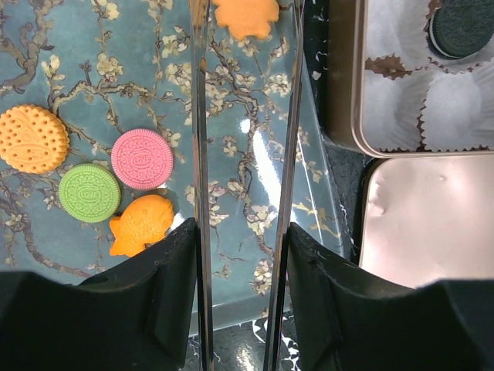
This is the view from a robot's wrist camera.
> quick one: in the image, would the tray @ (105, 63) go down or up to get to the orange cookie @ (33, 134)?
Down.
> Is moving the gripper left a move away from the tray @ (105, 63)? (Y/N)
N.
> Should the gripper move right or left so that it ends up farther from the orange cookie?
Right.
